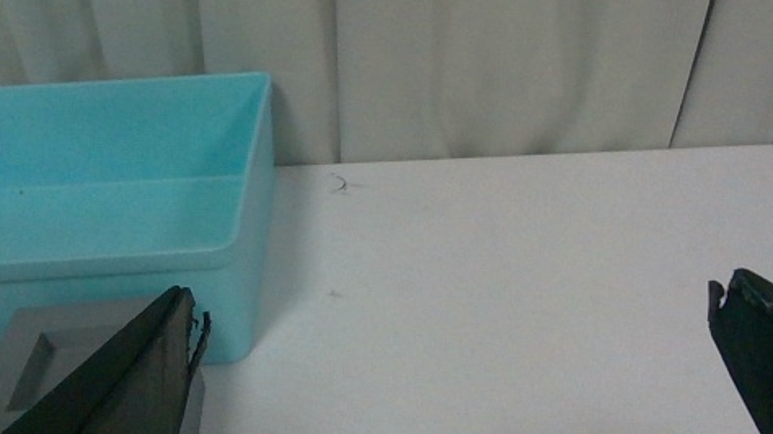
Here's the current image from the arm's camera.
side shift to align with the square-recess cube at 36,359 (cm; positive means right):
-18
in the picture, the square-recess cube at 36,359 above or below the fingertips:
below
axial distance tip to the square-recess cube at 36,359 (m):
0.15
